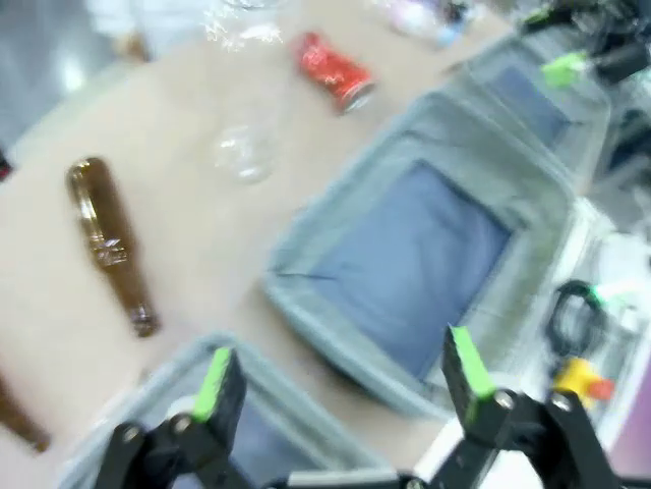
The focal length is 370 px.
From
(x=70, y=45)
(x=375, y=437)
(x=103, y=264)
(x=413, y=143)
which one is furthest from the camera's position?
(x=70, y=45)

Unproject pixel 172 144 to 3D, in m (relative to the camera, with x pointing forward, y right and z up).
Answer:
(0.396, -0.180, 0.125)

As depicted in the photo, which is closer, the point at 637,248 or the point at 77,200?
the point at 77,200

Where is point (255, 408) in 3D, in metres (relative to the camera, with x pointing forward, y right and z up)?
(0.325, -0.066, -0.150)

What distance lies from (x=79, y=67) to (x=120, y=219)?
4.658ft

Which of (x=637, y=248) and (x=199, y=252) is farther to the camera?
(x=637, y=248)

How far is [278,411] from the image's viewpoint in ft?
1.069

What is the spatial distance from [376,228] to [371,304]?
0.084 meters

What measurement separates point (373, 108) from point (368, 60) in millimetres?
96

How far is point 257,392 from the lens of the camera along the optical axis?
32.8 cm

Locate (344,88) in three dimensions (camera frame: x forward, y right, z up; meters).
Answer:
(0.416, 0.023, 0.196)

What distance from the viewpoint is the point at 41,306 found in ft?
1.006

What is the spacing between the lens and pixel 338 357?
29.5 cm

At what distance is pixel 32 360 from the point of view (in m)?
0.286

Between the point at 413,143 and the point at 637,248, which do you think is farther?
the point at 637,248

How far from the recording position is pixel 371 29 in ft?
1.708

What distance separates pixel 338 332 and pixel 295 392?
8.8cm

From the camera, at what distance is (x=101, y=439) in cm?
22.6

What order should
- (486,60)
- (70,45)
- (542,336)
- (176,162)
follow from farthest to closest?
(70,45)
(542,336)
(486,60)
(176,162)

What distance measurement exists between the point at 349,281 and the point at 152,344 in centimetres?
21.0

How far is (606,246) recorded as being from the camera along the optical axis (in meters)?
0.602

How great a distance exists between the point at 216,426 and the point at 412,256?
332 millimetres

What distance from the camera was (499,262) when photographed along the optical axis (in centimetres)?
41.6
